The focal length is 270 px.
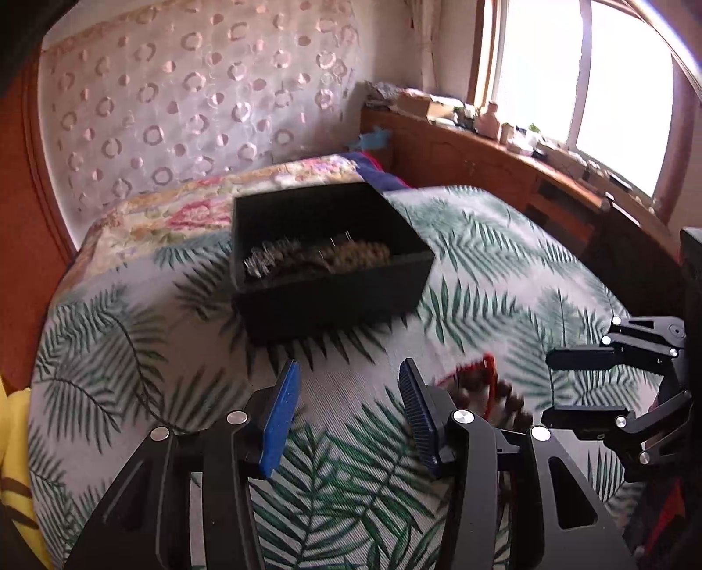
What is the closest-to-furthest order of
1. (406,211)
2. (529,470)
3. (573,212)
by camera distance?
(529,470), (406,211), (573,212)

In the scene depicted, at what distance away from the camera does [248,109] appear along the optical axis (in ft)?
4.77

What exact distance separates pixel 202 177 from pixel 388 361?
2.04 m

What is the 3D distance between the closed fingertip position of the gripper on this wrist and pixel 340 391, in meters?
0.04

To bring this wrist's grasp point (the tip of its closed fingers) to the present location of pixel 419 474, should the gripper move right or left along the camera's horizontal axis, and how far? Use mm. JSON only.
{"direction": "right", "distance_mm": 39}

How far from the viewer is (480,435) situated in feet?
0.21

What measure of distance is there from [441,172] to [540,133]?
73.4 centimetres

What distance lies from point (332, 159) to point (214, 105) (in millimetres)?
999

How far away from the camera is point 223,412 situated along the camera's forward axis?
143mm

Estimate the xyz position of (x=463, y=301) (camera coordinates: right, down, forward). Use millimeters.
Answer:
(98, 3, 220)

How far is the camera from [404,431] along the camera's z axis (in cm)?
14.3

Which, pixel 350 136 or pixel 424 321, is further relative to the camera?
pixel 350 136

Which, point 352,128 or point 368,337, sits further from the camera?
point 352,128

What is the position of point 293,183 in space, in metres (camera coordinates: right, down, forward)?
(-0.249, -0.500, 1.084)

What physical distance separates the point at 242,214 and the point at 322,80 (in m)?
2.01

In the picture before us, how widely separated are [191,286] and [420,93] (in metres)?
1.89

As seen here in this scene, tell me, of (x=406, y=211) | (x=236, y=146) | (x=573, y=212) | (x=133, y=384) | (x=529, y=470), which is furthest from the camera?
(x=236, y=146)

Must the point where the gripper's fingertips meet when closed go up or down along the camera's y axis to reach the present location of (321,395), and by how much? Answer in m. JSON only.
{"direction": "down", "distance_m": 0.025}

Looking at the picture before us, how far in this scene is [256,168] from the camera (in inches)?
70.98

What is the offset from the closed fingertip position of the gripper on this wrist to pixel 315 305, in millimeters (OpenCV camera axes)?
(-21, -30, 33)

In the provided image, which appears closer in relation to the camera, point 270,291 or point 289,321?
point 270,291

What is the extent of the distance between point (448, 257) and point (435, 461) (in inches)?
9.13

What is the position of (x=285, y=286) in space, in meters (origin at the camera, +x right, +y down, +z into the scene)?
(-0.035, -0.007, 0.145)

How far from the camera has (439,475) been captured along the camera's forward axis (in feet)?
0.20

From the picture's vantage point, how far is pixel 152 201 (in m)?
0.94

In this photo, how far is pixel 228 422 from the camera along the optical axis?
0.234 feet

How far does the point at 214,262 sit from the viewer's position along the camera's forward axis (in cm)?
23.9
